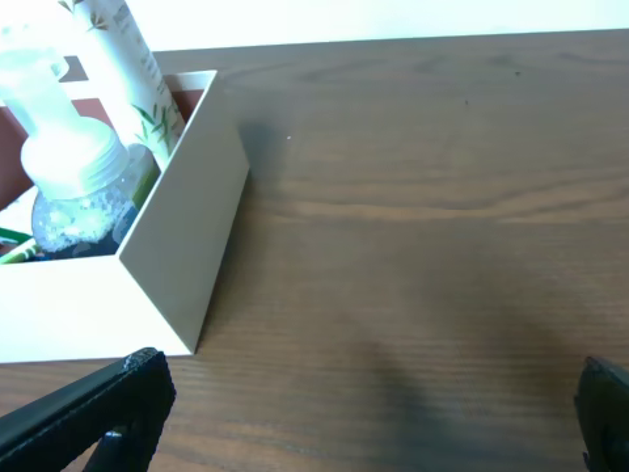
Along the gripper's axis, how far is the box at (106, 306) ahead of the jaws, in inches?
About 4.3 inches.
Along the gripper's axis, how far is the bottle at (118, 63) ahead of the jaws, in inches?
About 8.4 inches.
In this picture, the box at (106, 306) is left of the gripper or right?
The box at (106, 306)? left.
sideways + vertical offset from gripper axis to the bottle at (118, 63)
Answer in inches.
Move 6.2 inches to the left and 2.3 inches up.
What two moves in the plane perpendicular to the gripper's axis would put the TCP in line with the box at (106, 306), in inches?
The sideways and vertical offset from the gripper's axis to the box at (106, 306) is 5.3 inches to the left and 2.1 inches down.
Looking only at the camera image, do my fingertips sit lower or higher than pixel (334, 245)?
In the camera image, the fingertips appear lower than pixel (334, 245).
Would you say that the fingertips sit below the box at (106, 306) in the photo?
Yes.
